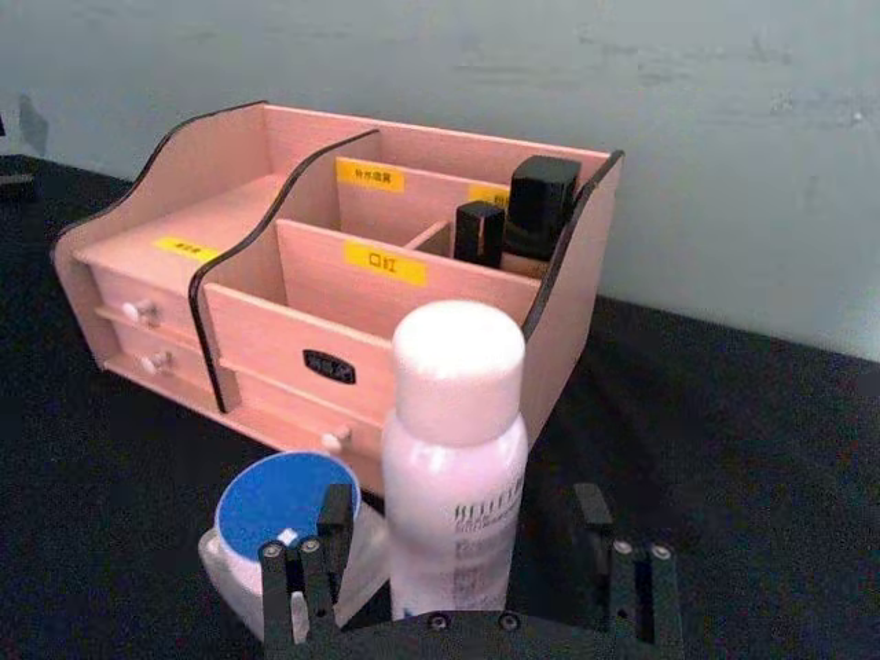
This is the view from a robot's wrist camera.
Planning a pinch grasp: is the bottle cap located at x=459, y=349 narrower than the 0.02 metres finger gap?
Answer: no
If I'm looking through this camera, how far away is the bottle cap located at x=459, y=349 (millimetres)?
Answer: 134 millimetres
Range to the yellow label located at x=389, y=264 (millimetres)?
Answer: 280 millimetres
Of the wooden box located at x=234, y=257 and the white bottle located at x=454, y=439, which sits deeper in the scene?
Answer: the wooden box
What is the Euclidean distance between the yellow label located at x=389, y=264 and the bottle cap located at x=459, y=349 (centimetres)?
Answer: 15.4 centimetres
